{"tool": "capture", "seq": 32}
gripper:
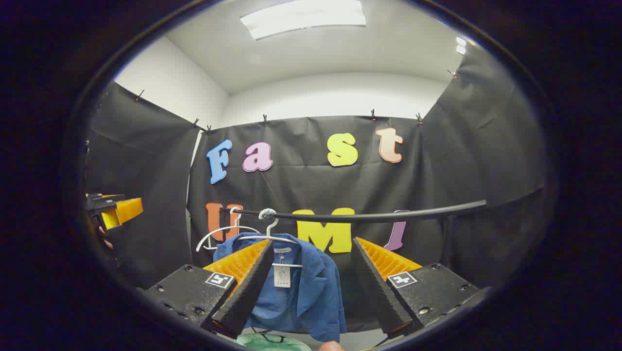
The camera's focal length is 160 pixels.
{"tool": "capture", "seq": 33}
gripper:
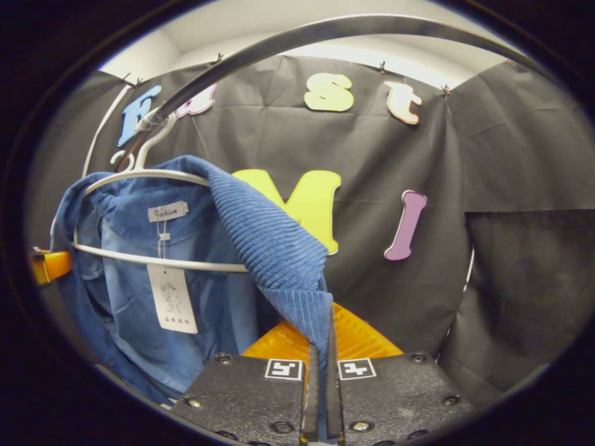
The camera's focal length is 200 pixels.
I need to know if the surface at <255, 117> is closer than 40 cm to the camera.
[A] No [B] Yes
[A]
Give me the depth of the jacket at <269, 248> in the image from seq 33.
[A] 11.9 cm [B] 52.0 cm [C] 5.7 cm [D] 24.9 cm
[A]
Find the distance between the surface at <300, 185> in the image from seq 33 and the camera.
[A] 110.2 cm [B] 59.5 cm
[B]
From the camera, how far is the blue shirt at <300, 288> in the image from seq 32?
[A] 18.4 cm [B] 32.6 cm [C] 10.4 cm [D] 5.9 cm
[B]
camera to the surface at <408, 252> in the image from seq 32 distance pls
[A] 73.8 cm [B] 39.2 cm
[A]
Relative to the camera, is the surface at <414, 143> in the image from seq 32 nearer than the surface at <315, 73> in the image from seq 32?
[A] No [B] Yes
[B]
